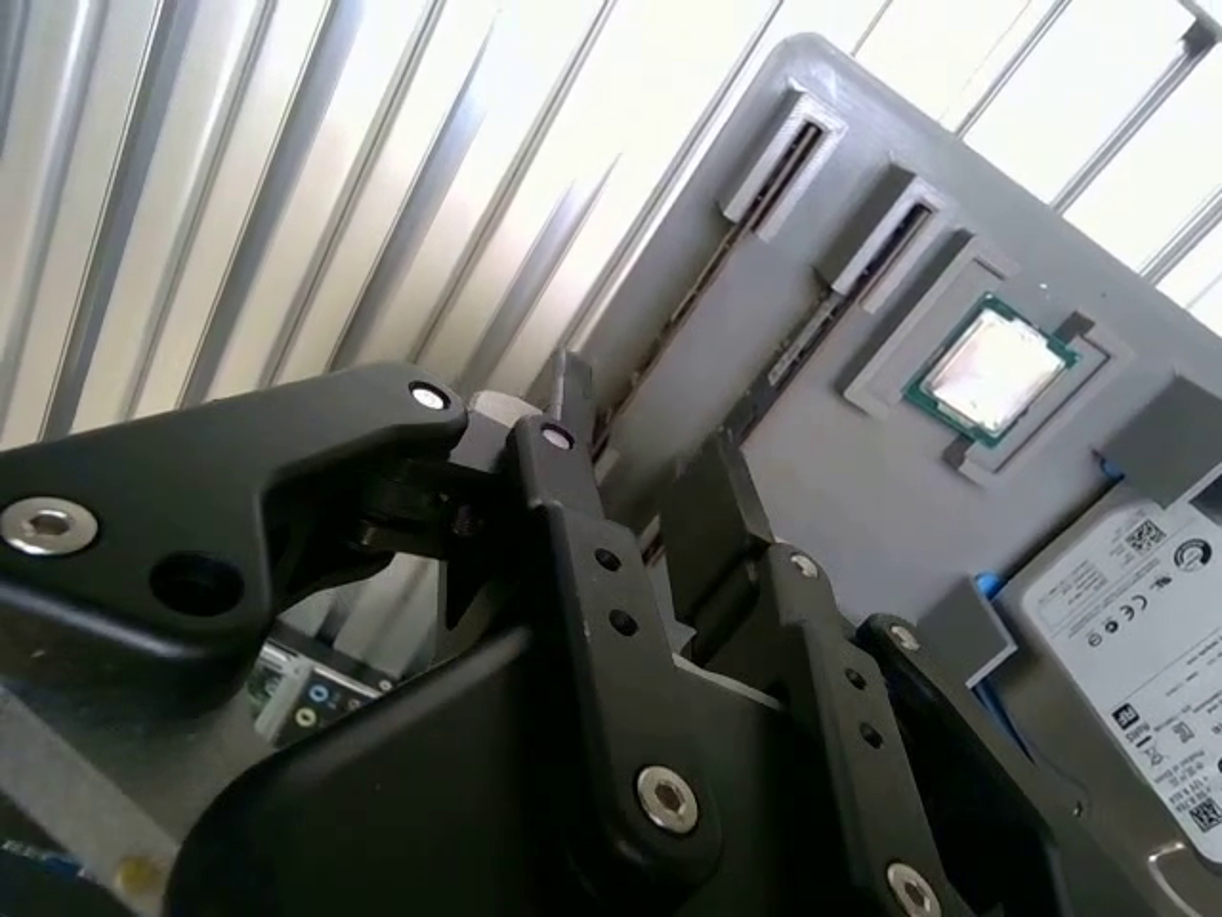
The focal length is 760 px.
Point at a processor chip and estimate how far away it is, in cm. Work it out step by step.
Location: (990, 371)
Opposite edges: (948, 423), (1032, 326)
Size in pixels = √((1032 - 948)² + (423 - 326)²) = 128 px
Physical size ≈ 3.6 cm
Depth = focal length × physical size / size in pixels = 760 × 3.6 / 128 = 21.4 cm
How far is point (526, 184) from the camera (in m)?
0.221
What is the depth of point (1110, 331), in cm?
22.2
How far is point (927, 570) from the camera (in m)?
0.269
